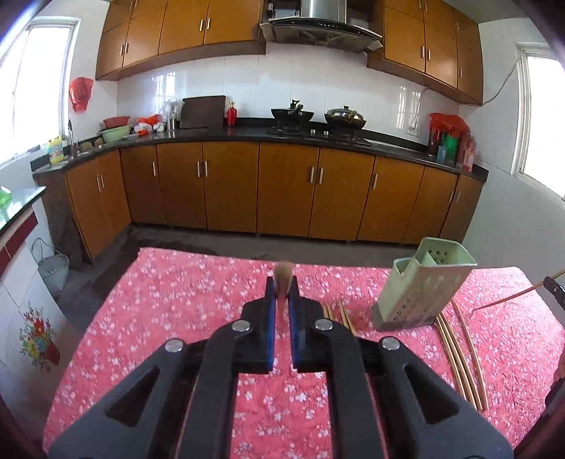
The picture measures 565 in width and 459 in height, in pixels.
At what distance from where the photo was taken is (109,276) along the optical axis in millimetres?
1102

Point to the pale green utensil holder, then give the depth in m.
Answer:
[420, 282], 0.234 m

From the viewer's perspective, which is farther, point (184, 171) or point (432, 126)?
point (432, 126)

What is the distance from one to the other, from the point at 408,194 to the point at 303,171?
0.788 meters

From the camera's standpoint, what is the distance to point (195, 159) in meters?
1.316

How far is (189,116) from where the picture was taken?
5.258 feet

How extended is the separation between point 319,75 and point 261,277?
5.872 feet

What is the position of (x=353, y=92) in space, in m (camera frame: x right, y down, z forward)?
(0.615, -1.184, 1.515)

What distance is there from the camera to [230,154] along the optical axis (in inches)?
51.28

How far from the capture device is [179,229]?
1.664m

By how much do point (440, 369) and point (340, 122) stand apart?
59.37 inches

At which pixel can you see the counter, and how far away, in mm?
(176, 299), 314 mm

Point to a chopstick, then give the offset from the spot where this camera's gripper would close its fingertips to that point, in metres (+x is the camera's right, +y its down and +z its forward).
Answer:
[282,279], offset (0.001, -0.007, -0.010)

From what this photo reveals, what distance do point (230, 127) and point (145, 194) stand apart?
85.6 centimetres

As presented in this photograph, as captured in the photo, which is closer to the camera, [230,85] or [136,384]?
[136,384]

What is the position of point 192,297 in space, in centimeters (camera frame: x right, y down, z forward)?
(-14.6, 11.0, 32.5)

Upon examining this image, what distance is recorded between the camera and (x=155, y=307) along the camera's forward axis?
294mm

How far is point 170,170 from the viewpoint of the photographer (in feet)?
4.453

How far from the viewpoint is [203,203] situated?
148.3cm

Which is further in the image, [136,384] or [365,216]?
[365,216]
